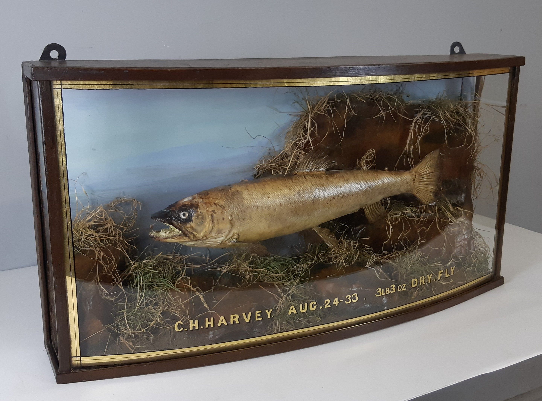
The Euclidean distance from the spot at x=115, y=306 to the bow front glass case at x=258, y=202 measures 0.26 metres.
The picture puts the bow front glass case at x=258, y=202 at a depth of 1.24 metres.
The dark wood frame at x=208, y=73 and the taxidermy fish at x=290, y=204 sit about 0.24 metres from each other.
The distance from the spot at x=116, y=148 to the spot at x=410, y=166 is 0.47 metres.
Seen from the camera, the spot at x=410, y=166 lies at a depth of 1.35 metres.
